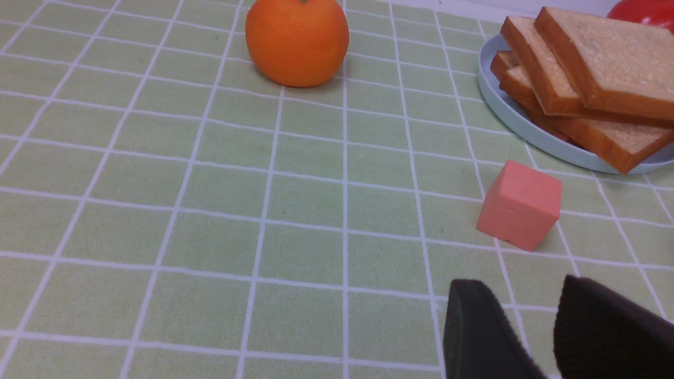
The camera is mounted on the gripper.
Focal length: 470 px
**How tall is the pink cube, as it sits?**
1.4 in

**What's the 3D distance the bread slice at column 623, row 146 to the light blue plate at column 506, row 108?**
3.4 in

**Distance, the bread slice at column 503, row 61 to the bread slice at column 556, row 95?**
3.8 in

